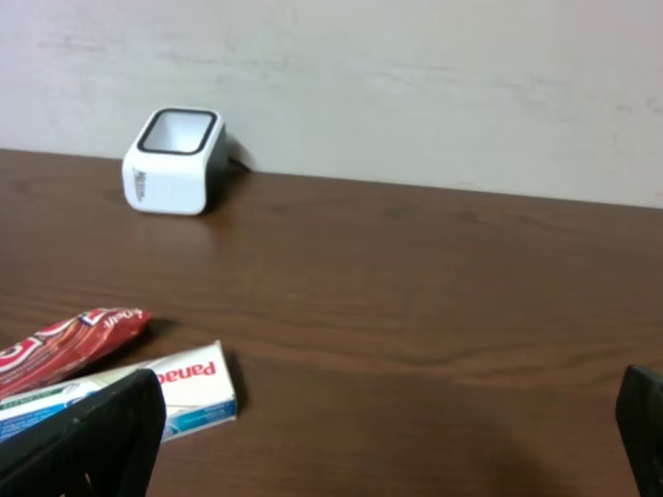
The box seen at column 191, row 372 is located 213 mm from the end effector's fingertips.
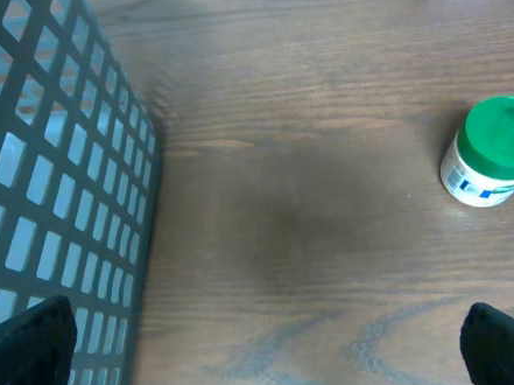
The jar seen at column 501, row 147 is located 266 mm from the end effector's fingertips.
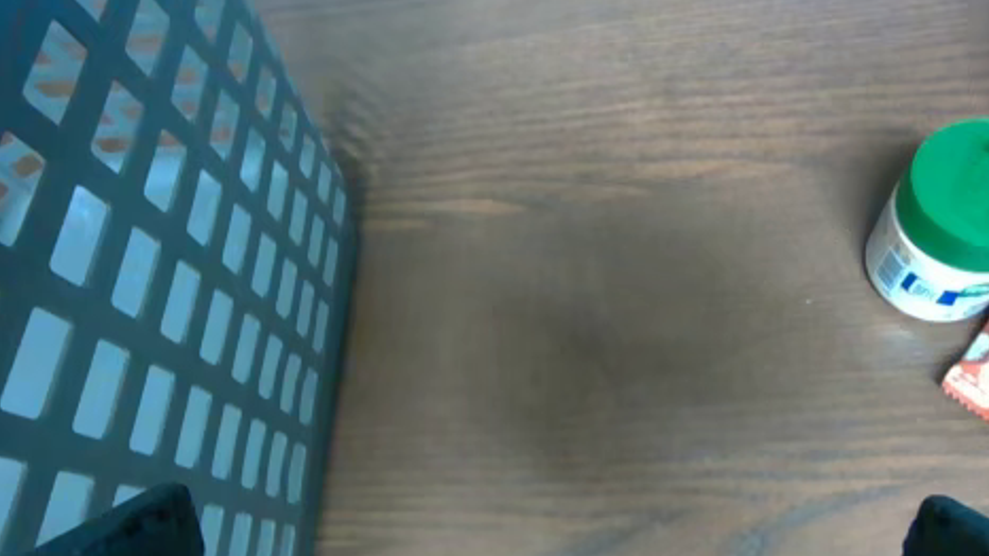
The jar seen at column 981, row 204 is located 269 mm from the end effector's fingertips.
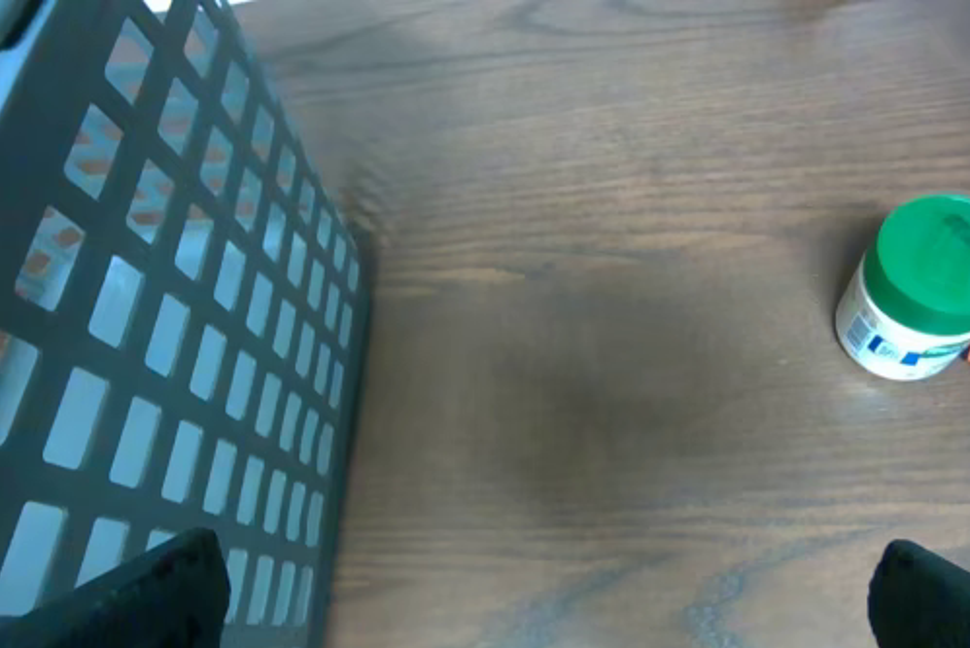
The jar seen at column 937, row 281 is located 266 mm from the end effector's fingertips.
